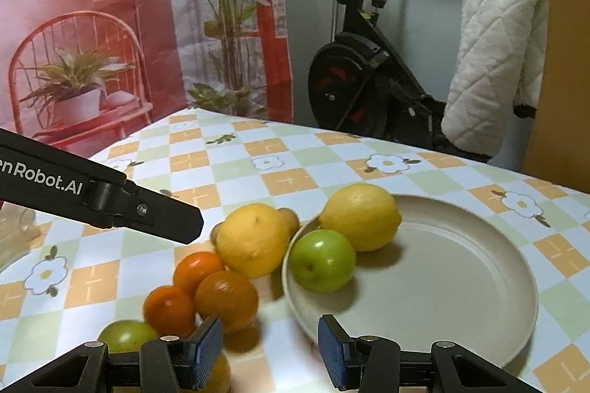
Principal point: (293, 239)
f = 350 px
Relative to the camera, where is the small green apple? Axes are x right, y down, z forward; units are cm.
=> 3.4, 1.2, 23.0
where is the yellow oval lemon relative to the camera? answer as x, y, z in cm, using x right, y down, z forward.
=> 6.9, -1.9, 25.4
